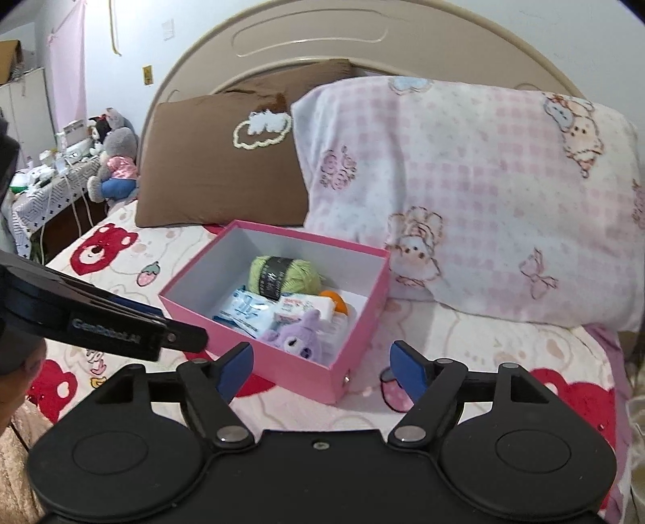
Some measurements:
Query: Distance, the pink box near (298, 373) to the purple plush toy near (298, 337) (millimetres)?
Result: Between the pink box near (298, 373) and the purple plush toy near (298, 337), the distance is 61 millimetres.
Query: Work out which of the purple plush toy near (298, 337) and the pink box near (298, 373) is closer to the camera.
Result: Of the purple plush toy near (298, 337) and the pink box near (298, 373), nearest the camera position is the pink box.
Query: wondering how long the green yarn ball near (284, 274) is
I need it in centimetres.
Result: Physically, the green yarn ball near (284, 274) is about 12.0 centimetres in length.
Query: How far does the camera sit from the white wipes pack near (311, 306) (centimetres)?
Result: The camera sees the white wipes pack near (311, 306) at a depth of 42.9 centimetres.
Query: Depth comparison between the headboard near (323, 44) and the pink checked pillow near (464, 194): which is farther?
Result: In terms of distance to the camera, between the headboard near (323, 44) and the pink checked pillow near (464, 194) the larger belongs to the headboard.
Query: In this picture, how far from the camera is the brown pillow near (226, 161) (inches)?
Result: In this image, the depth of the brown pillow near (226, 161) is roughly 24.4 inches.
